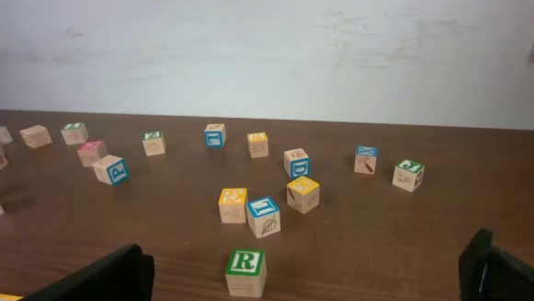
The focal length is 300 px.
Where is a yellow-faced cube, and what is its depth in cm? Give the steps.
Location: (233, 195)
Endpoints: (232, 189), (232, 223)
Size in pixels = 223 - 189 = 34 px
Actual size: about 4.1 cm
Distance = focal length * actual size / size in pixels = 300 * 4.1 / 34 = 36.2 cm
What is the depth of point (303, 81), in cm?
59.2
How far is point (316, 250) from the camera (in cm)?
32.1
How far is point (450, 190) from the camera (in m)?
0.412
